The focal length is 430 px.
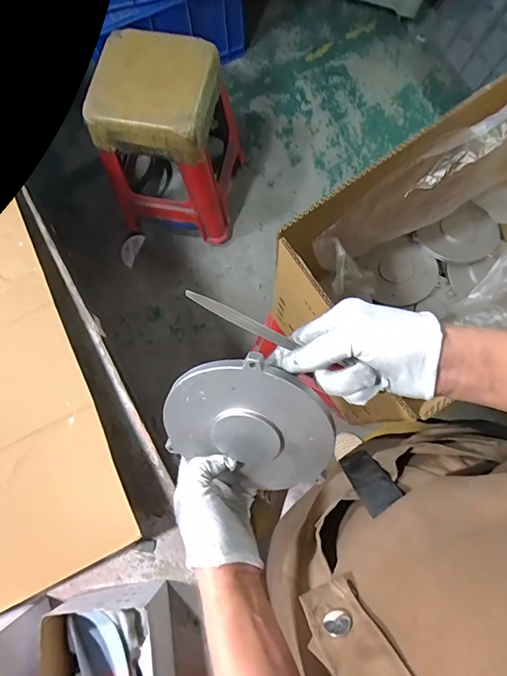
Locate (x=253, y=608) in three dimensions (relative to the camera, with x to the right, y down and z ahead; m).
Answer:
(0.000, 0.204, 0.323)

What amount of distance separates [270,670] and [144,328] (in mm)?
1281

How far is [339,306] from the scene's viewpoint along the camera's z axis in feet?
1.086

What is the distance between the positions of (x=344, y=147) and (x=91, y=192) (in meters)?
1.013

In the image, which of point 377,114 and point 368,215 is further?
point 377,114

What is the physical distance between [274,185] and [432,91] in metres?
0.928

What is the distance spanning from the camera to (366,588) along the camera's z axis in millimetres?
236

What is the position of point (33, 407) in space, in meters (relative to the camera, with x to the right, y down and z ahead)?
(-0.322, 0.102, 0.627)

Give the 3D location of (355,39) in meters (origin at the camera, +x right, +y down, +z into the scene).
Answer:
(0.473, -1.390, 1.991)

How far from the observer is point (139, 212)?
55.02 inches

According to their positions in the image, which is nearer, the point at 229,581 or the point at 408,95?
the point at 229,581

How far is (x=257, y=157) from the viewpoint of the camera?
1.741 meters

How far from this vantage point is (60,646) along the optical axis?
20.80 inches

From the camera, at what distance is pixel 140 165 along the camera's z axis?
5.067 ft

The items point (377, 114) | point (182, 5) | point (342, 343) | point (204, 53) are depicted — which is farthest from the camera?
point (377, 114)

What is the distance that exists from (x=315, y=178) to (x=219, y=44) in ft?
2.489

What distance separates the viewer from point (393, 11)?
6.667ft

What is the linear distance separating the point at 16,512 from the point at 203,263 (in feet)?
3.651

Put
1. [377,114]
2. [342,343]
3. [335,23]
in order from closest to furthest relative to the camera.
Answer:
1. [342,343]
2. [377,114]
3. [335,23]

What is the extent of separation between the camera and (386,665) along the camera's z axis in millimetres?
188

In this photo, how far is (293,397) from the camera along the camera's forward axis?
1.058ft

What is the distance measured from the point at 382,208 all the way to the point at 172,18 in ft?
5.342

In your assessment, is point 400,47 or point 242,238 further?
point 400,47
